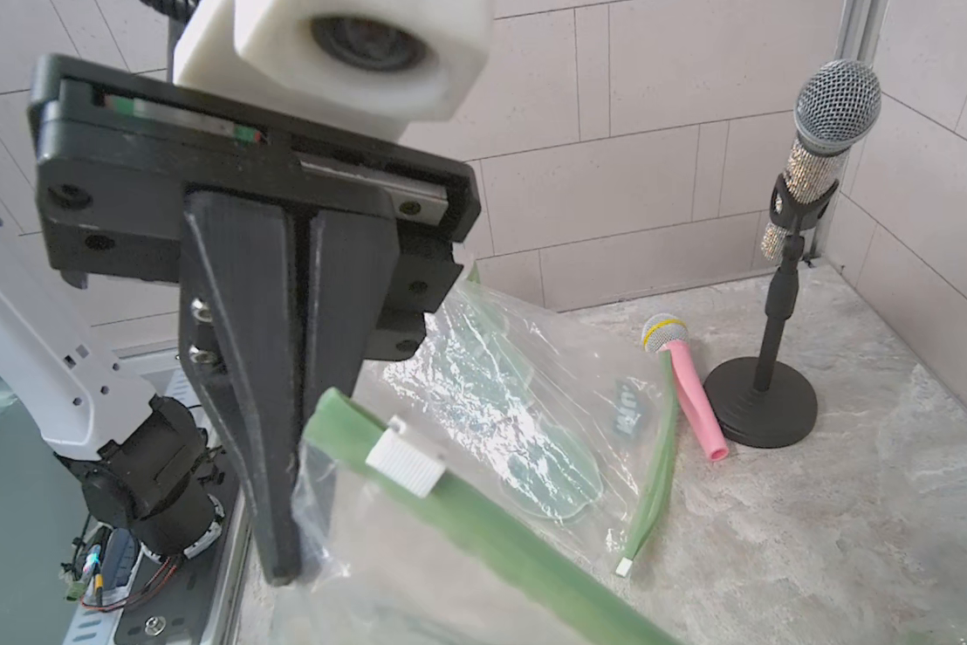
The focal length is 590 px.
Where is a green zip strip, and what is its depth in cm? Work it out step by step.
Location: (658, 490)
Endpoints: (642, 547), (674, 376)
Size in pixels = sqrt((674 - 642)**2 + (547 - 376)**2) = 174 px
True size ~ 17.6 cm
Distance = focal length * true size / size in pixels = 590 * 17.6 / 174 = 59.7 cm
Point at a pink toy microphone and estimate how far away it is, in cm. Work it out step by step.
Location: (664, 330)
Endpoints: (653, 317), (728, 446)
Size in pixels = sqrt((728 - 653)**2 + (446 - 317)**2) = 149 px
True size ~ 15.8 cm
Distance = focal length * true size / size in pixels = 590 * 15.8 / 149 = 62.6 cm
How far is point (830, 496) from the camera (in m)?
0.537
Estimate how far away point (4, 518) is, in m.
0.605
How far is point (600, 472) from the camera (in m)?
0.579
